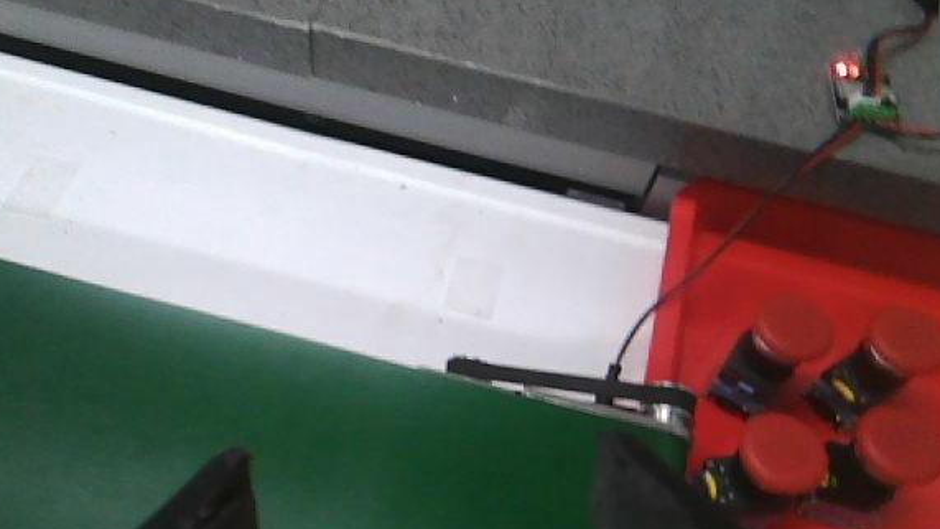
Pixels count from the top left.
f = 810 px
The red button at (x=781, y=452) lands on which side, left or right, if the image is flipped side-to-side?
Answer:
Left
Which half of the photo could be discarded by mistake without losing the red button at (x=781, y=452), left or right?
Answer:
Left
